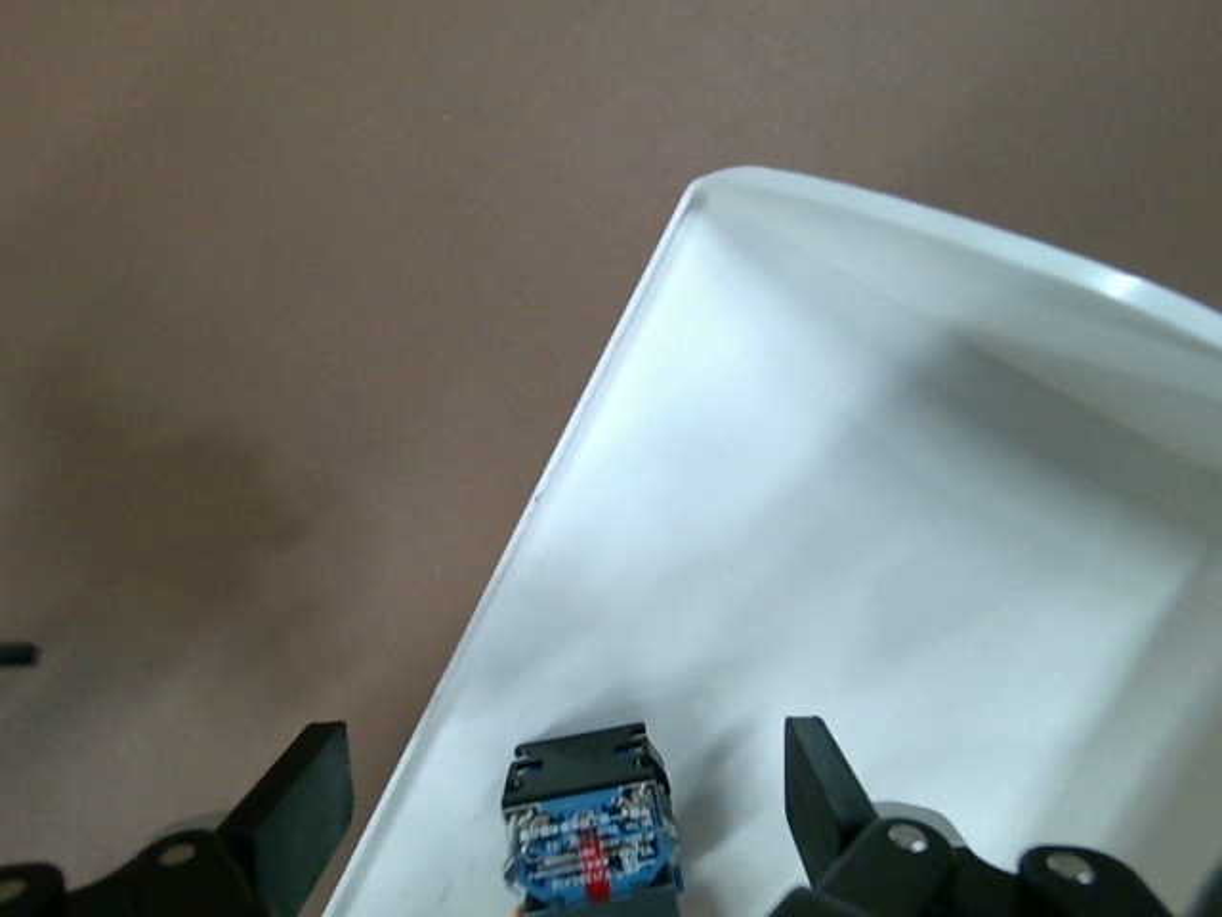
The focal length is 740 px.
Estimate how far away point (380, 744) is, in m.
0.389
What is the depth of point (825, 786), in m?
0.120
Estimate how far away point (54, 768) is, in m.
0.385
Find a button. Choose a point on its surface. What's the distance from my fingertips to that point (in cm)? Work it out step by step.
Where the fingertips would meet: pixel (566, 730), depth ≈ 16.4 cm
Button: pixel (587, 826), depth ≈ 17.1 cm
Ahead = object depth − fingertip depth = 17.1 − 16.4 = 0.7 cm
Right of the fingertips ≈ 0.4 cm
Down from the fingertips ≈ 2.5 cm
Distance = √(ahead² + right² + down²) = √(0.7² + 0.4² + 2.5²) = 2.6 cm
